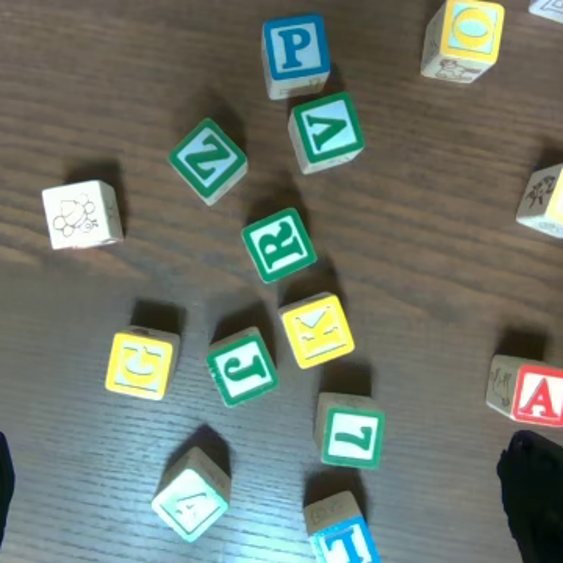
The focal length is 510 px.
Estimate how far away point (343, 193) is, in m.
0.284
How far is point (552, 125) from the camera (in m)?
0.284
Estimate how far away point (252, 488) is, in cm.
29.0
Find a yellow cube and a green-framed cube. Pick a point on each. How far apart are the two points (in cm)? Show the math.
Yellow cube: pixel (313, 318), depth ≈ 25.6 cm
Green-framed cube: pixel (208, 161), depth ≈ 25.2 cm
Offset across the image ≈ 9.4 cm
Depth offset = 25.6 − 25.2 = 0.4 cm
Total distance = √(offset across the image² + depth offset²) = √(9.4² + 0.4²) = 9.4 cm
